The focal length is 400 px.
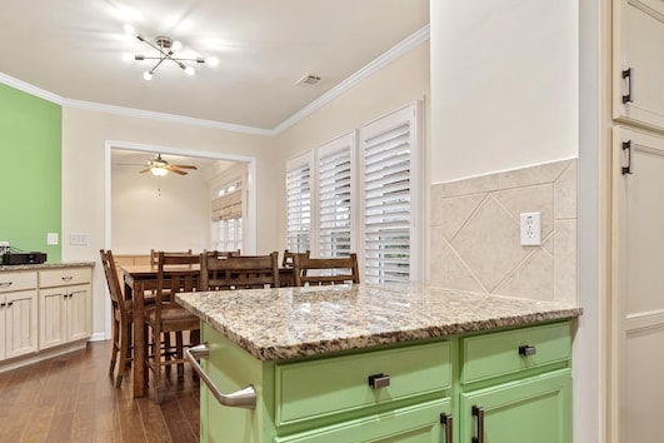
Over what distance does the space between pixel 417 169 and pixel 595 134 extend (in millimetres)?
1706

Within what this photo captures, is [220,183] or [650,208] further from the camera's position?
[220,183]

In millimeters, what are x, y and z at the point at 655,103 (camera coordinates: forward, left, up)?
(1448, -1104, 402)

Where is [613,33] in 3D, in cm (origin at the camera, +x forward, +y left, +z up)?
(131, -87, 58)

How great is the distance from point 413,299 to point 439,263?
1.44 ft

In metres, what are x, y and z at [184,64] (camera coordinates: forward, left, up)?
(3.42, 1.27, 1.34)

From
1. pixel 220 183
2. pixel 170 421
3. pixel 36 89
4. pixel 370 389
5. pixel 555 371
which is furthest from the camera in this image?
pixel 220 183

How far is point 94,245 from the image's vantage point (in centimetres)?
430

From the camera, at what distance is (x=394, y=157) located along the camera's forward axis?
128 inches

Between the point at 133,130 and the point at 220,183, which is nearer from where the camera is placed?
the point at 133,130

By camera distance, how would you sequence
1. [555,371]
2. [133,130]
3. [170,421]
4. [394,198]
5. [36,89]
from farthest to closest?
[133,130]
[36,89]
[394,198]
[170,421]
[555,371]

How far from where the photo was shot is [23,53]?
320cm

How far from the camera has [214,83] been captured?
3848 mm

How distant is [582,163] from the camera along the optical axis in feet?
4.26

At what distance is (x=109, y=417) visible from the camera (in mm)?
2318

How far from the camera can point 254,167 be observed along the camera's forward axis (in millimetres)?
5326

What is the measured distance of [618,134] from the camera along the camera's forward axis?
1.30 meters

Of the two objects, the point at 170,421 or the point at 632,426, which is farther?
the point at 170,421

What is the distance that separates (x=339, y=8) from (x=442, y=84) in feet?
4.21

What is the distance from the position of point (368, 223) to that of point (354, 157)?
0.66 metres

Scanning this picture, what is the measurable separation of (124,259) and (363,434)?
7373 millimetres

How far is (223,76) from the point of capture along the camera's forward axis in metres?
3.71

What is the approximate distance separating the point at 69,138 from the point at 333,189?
2929 millimetres
